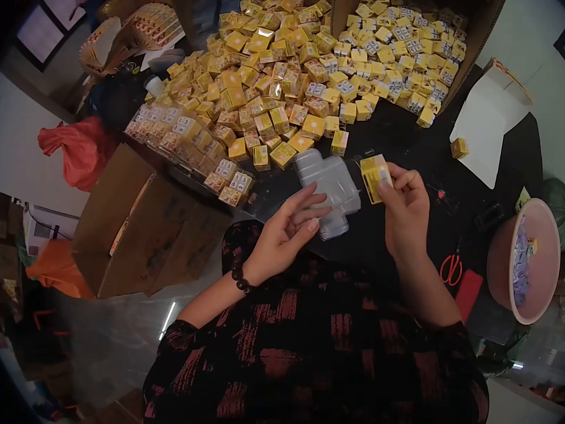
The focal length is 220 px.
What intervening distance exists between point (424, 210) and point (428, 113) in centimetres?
41.6

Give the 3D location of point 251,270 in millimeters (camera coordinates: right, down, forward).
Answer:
(-46, 84, 306)

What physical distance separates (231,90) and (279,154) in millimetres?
197

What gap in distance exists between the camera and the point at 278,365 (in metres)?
0.207

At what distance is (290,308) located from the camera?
0.269 m

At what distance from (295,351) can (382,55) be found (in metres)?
0.670

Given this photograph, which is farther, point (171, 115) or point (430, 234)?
point (430, 234)

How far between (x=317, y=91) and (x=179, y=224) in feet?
2.005

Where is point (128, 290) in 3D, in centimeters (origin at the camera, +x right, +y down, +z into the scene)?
(-54.1, 26.9, 58.0)

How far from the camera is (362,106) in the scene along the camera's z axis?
0.490 metres

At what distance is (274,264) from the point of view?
0.964ft

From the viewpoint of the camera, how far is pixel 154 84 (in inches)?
22.20

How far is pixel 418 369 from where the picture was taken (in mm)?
151

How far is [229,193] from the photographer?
0.488 meters

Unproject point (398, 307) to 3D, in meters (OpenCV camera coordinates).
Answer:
(0.153, 0.130, 0.240)

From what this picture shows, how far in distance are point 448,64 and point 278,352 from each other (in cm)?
78.4

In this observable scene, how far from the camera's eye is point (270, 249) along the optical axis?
295 millimetres

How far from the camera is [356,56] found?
44.2 cm

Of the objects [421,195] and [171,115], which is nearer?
[421,195]

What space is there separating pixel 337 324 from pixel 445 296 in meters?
0.185
